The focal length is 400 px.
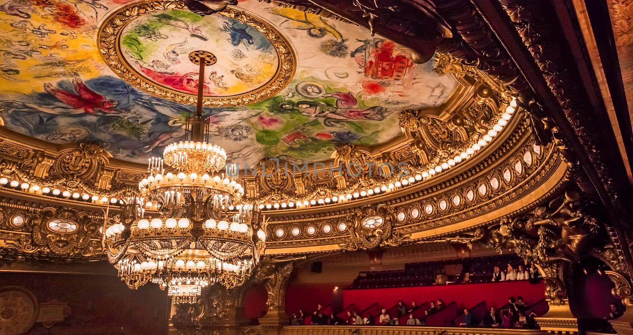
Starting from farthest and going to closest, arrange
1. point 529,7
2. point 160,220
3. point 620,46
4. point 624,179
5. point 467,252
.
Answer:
point 467,252, point 160,220, point 624,179, point 620,46, point 529,7

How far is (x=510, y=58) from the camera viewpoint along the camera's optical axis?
8.82 ft

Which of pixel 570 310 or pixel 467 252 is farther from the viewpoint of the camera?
pixel 467 252

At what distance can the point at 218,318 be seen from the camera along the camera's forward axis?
56.1ft

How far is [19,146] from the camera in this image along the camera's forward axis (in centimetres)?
1220

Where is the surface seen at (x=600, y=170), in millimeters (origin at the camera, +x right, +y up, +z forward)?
(3008, -31, 4199)

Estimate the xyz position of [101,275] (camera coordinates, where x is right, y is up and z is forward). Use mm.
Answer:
(-8814, -4427, 16234)

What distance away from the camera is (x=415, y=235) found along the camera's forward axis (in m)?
12.6

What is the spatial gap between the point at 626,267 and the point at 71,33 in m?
11.1

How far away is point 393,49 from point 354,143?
210 inches

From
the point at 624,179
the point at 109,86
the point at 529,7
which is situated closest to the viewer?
the point at 529,7

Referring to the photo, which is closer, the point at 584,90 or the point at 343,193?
the point at 584,90

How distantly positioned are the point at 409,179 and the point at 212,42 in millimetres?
7011

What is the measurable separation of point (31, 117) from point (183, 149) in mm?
6205

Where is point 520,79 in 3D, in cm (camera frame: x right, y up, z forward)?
(149, 64, 290)

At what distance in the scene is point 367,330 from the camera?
13.6 metres

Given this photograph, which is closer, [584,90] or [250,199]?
[584,90]

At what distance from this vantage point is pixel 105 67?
9.05 meters

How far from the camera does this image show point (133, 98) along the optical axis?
10.5 m

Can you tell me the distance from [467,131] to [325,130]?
423 centimetres

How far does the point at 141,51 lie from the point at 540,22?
8.21 m

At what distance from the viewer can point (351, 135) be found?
12711mm

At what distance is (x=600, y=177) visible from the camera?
4.43 m
